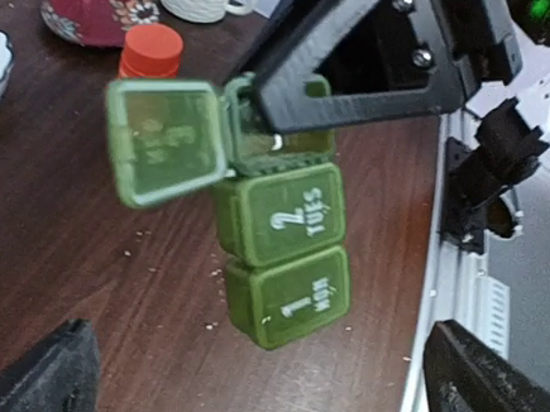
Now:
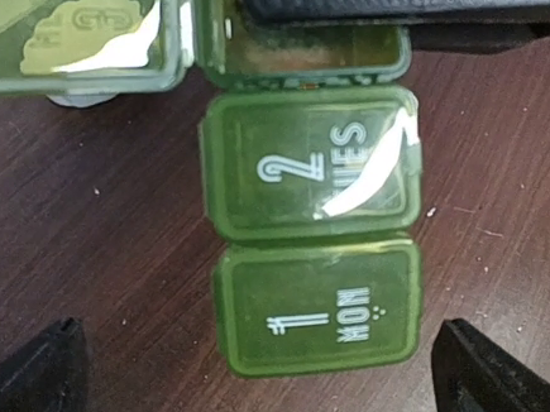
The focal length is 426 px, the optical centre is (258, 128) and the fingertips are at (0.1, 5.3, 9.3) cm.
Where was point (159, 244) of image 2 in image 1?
[23, 264]
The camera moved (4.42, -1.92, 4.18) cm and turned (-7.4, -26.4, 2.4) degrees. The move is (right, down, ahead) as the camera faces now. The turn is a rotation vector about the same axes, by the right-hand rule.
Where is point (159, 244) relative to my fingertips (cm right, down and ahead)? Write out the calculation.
In image 1: (23, 264)
Lens distortion: too large to triangulate
Depth ≈ 31.0 cm
Right of the camera ≈ -7.4 cm
Down from the camera ≈ 8.8 cm
From the fingertips = (right, down, depth) - fingertips = (-7.4, 8.8, 31.0) - (0.1, 5.3, 9.3) = (-7.5, 3.5, 21.7) cm
Between the fingers? no
